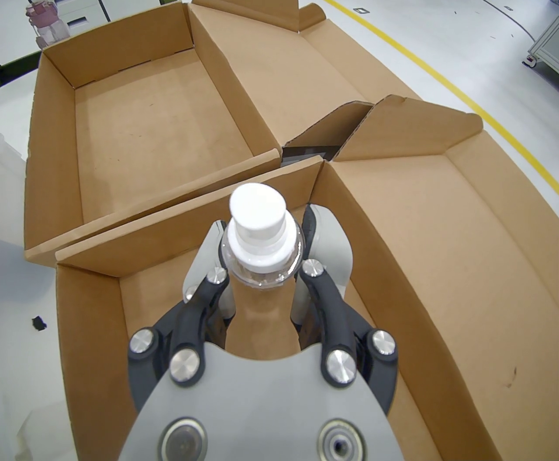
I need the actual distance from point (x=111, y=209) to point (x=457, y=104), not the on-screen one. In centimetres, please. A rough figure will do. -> approx. 180 centimeters
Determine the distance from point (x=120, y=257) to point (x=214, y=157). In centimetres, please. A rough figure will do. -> approx. 14 centimeters
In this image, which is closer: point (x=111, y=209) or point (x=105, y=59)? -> point (x=111, y=209)
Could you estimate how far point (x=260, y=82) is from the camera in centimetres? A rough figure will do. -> approx. 21 centimeters
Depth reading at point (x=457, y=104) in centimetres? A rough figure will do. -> approx. 121 centimeters
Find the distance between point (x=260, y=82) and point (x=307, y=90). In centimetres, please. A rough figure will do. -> approx. 6 centimeters
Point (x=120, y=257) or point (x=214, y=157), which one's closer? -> point (x=120, y=257)
